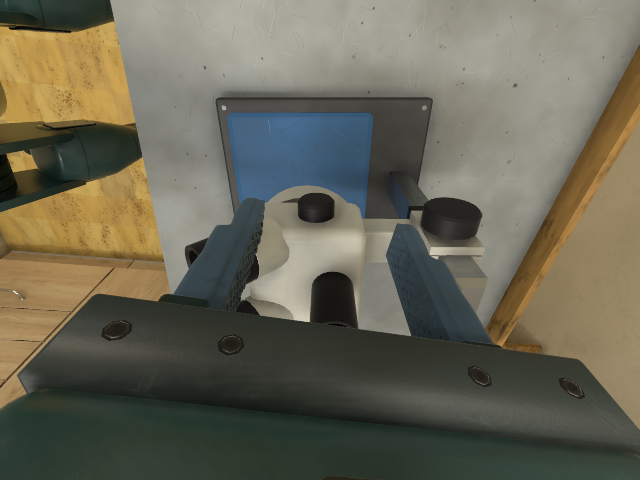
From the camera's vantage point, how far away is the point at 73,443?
0.130 feet

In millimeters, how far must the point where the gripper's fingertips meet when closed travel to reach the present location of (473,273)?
117

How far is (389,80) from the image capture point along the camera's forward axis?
1.150 feet

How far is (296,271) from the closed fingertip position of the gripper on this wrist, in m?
0.067

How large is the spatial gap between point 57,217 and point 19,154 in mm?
302

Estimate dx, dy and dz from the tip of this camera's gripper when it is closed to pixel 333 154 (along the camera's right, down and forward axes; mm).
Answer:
(12, -100, 223)

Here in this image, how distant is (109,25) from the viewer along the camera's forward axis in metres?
1.059

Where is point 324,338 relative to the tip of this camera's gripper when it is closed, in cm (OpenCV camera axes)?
(-0.3, 2.6, -8.9)

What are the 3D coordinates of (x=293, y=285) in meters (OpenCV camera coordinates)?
(-0.019, 0.033, 0.217)

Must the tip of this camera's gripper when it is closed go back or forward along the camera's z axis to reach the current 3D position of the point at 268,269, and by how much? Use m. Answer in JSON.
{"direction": "forward", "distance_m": 0.043}

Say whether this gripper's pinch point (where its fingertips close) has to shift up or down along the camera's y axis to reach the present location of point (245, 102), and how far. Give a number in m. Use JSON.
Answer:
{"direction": "up", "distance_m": 0.151}

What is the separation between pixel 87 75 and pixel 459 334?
1533mm

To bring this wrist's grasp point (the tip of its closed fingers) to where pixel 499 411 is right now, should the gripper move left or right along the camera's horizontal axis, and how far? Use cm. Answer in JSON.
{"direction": "right", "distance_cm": 2.9}

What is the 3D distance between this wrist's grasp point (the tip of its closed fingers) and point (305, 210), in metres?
0.054

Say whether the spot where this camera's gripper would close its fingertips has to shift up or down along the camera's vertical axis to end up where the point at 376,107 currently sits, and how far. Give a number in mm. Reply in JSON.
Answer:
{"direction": "up", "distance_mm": 147}

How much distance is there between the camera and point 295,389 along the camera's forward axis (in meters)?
0.052

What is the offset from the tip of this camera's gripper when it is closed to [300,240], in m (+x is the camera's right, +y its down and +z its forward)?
(-0.017, 0.006, 0.045)

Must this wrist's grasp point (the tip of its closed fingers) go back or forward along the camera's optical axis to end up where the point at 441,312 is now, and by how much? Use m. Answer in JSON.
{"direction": "back", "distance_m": 0.055}

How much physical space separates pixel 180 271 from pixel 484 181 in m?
0.476

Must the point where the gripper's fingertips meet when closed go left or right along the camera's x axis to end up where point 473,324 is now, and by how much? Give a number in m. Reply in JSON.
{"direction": "right", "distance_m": 0.044}
